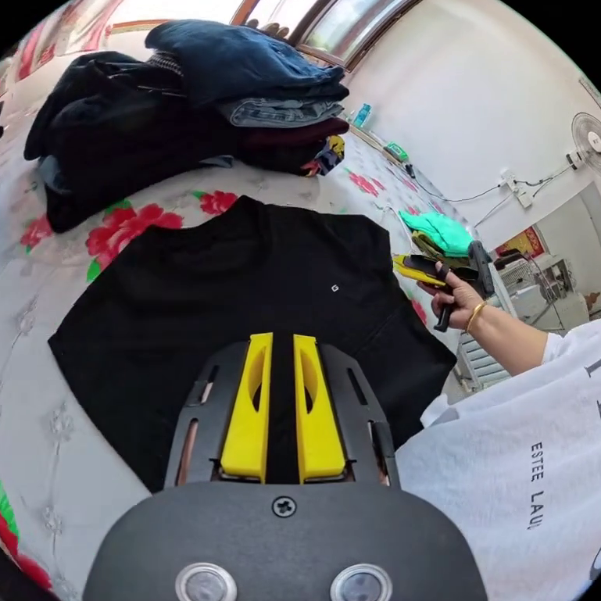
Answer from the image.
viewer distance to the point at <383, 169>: 123.8 centimetres.
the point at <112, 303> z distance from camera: 22.5 centimetres.
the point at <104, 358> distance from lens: 19.2 centimetres.
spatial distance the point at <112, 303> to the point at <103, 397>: 12.2 centimetres.
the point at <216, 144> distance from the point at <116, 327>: 41.3 centimetres.
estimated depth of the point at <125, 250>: 24.9 centimetres.
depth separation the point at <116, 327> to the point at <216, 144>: 17.9 centimetres.
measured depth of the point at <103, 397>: 17.0 centimetres.
